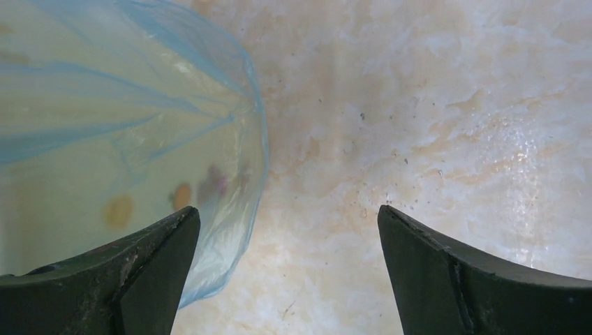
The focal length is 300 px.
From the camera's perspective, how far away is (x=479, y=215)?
0.820 ft

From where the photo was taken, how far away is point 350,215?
0.297 m

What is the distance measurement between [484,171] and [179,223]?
236 millimetres

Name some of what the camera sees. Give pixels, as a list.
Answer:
- bag [230, 230]

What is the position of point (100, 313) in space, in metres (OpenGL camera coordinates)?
(-0.047, -0.035, -0.072)

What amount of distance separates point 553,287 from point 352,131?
0.793 ft

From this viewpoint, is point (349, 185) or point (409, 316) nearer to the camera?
point (409, 316)

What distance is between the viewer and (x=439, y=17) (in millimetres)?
243

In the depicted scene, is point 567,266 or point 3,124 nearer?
point 3,124

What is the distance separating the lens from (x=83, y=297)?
67 millimetres

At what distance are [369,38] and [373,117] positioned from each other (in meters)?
0.070

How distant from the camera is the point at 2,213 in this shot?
0.107 m

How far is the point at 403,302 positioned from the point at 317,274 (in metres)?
0.213

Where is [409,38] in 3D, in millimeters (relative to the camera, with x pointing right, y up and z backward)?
(96, 112, -255)

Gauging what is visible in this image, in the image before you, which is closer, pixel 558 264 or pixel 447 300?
pixel 447 300

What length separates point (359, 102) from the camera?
27.9cm

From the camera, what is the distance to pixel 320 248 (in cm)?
31.5

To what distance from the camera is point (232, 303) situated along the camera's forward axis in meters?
0.375
